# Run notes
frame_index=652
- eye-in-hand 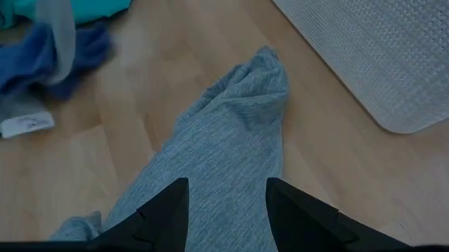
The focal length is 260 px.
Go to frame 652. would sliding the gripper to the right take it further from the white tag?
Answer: Yep.
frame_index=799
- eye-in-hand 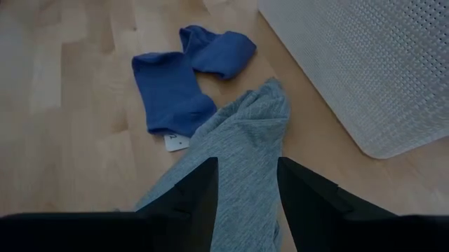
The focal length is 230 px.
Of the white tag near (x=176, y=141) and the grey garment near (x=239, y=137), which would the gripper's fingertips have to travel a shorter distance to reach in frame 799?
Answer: The grey garment.
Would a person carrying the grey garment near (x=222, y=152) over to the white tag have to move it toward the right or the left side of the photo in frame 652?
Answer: Left.
